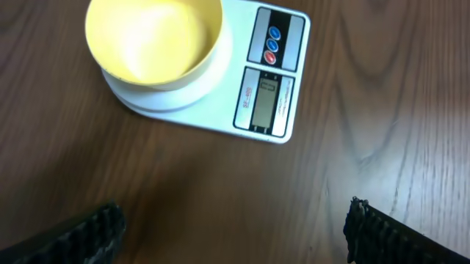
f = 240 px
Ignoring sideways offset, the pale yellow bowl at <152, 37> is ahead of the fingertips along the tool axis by 19.1 centimetres.
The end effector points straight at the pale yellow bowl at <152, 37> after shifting 8.6 centimetres to the left and 5.3 centimetres up.
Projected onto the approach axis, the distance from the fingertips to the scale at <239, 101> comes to 16.8 centimetres.
